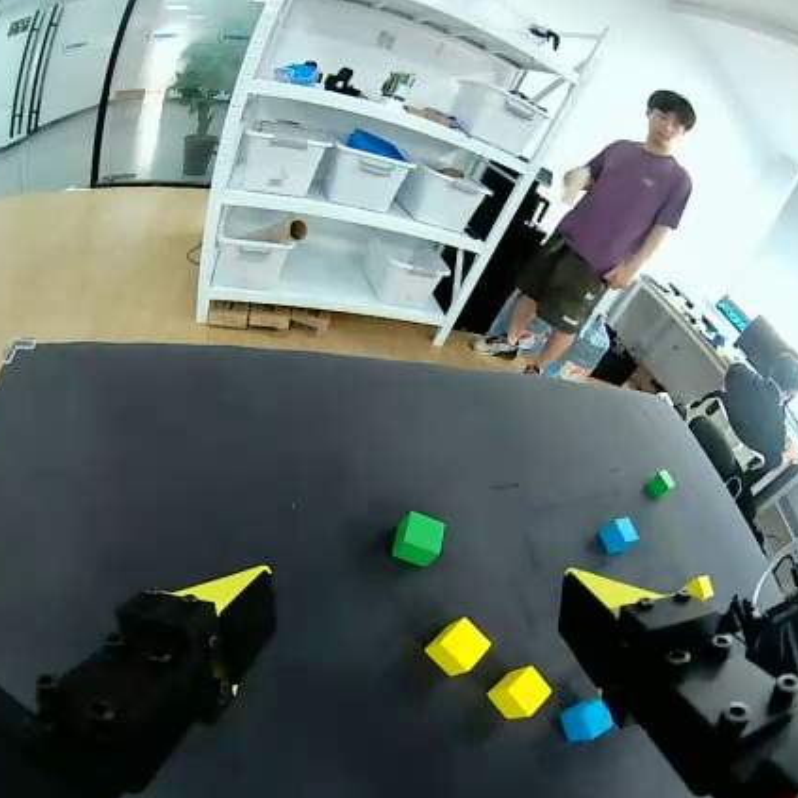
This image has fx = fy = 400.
From the camera's view, which way should the yellow cube at (459, 646) be slid if it is meant to get closer to the blue cube at (589, 717) sideways: left or right?
Right.
From the camera's view, which of the two is not the leftmost: the green cube at (421, 534) or the blue cube at (589, 717)?
The blue cube.
